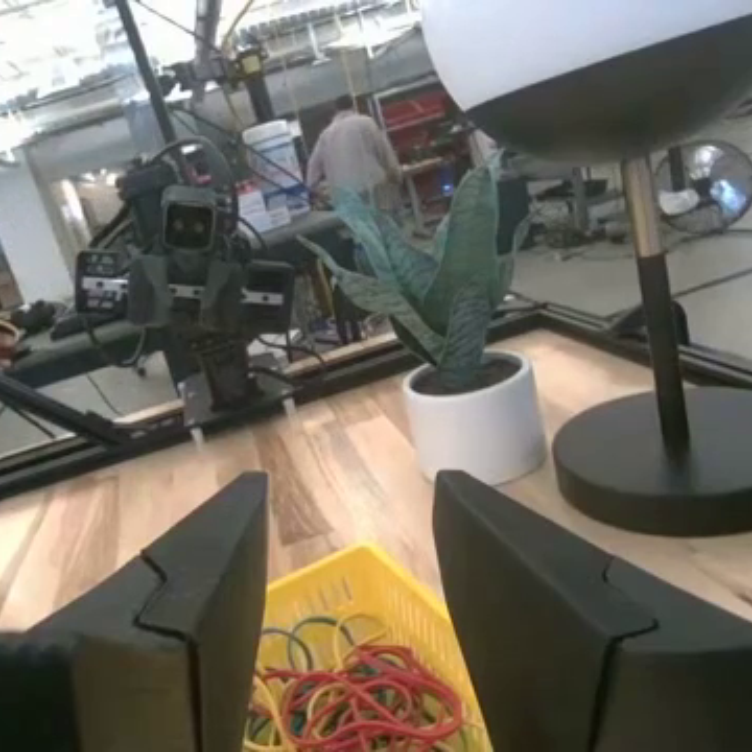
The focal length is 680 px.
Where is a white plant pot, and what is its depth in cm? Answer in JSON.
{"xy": [479, 435], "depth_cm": 48.2}
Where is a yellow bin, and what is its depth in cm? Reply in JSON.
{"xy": [358, 583], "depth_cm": 35.6}
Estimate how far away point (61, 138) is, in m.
3.895
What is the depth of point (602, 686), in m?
0.060
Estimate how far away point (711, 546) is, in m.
0.368
